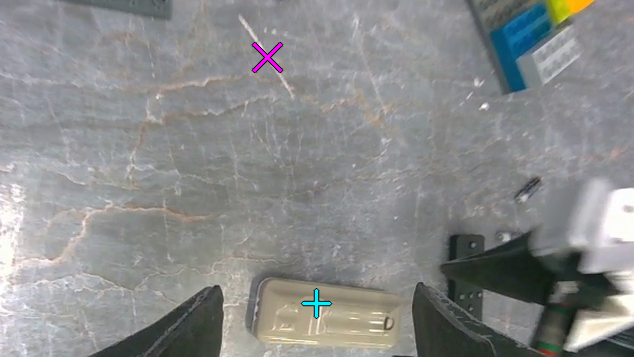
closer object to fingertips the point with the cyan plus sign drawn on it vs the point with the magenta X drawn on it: The point with the cyan plus sign drawn on it.
